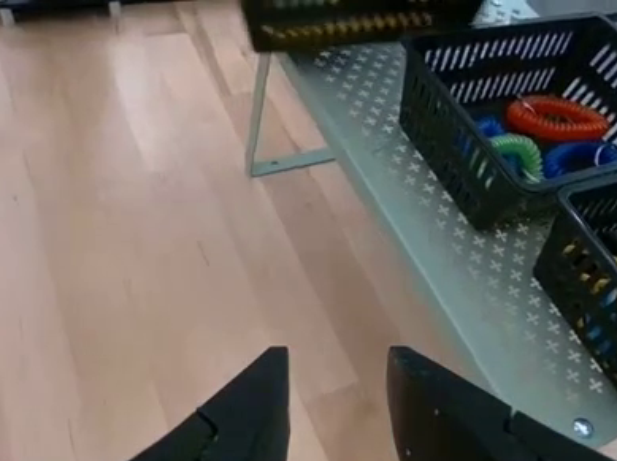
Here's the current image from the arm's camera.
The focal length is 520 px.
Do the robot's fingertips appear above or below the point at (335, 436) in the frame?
above
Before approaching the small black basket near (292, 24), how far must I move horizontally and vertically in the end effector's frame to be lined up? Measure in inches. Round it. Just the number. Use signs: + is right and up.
(-1, 4)
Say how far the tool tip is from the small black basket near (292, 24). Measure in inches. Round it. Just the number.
10
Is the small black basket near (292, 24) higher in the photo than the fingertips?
yes
